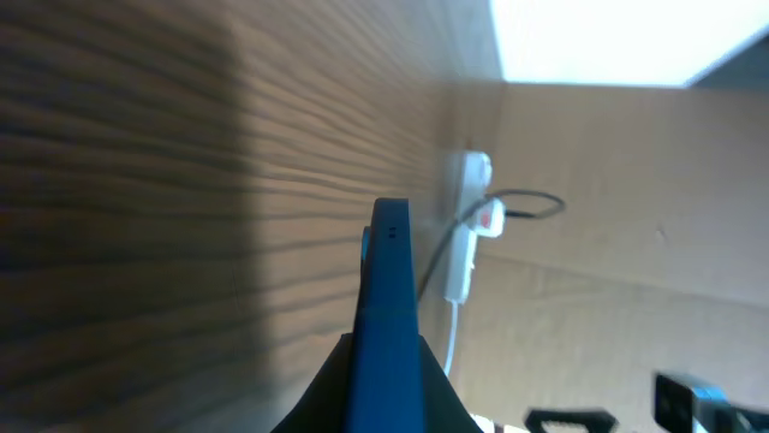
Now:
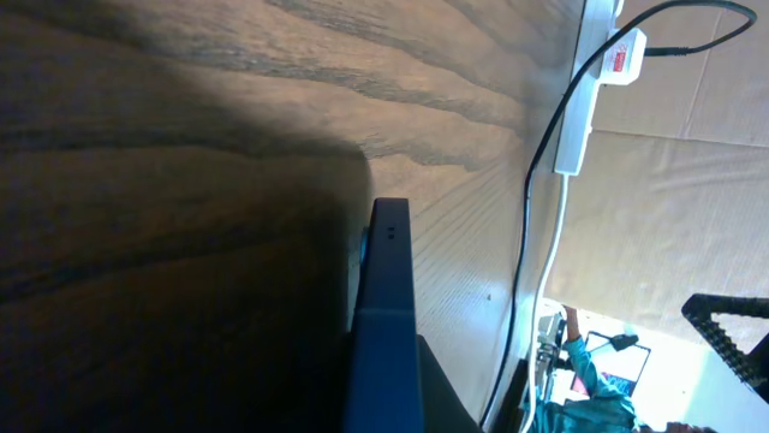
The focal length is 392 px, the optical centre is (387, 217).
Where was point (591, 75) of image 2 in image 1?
[468, 226]
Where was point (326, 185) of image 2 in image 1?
[267, 365]
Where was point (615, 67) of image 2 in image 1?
[484, 225]
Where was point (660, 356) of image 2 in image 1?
out of view
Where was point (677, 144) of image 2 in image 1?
[548, 271]
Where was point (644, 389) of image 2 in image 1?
out of view
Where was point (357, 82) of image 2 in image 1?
[288, 308]
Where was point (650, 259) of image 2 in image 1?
[537, 369]
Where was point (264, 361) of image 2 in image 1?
out of view
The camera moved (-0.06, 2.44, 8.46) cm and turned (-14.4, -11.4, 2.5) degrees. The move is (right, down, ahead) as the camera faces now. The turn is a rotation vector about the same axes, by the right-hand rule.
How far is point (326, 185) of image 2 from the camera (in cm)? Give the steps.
In image 1: (267, 365)
Lens distortion: small
Corrected for the turn = (267, 365) rotated by (14.4, 11.4, -2.5) degrees = (357, 260)
Parallax in y = 260 - 185 = 75 px
Pixels from centre = 260 - 217 = 43 px
Depth = (focal length × move down - pixels from centre × move ahead) / parallax = (392 × 2.44 - 43 × 8.46) / 75 = (956.48 - 363.78) / 75 = 592.7 / 75 = 7.9 cm
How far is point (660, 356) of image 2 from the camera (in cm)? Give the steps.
In image 1: out of view, so can't triangulate
Depth ≈ 245.2 cm
